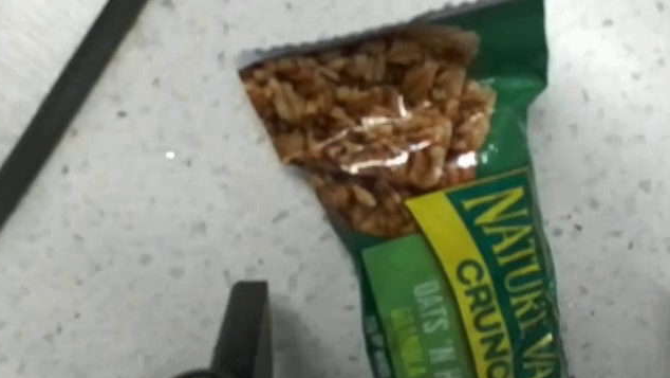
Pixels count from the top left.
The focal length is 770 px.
Question: What's the spatial distance between the surface at column 198, row 176 and the surface at column 512, row 5? Roughly is fine.
Answer: ~74 mm

Question: Tell me the distance between the camera and the surface at column 298, row 127. Roughly is fine.
Answer: ~154 mm

Question: Would the surface at column 512, row 5 be farther from the viewpoint than the surface at column 608, row 254?
Answer: no

Question: Could you estimate how far the surface at column 97, row 345 is from the camera? Roughly is fine.
Answer: ~173 mm

Question: Length of the straight line joining the surface at column 608, row 254 and the surface at column 550, row 239? Roughly is fine.
Answer: ~14 mm

Question: What's the depth of the surface at column 295, row 210 in this frame? Roughly is fine.
Answer: ~171 mm

Question: The surface at column 295, row 210 and the surface at column 97, row 345: distance? Roughly is fine.
Answer: ~55 mm

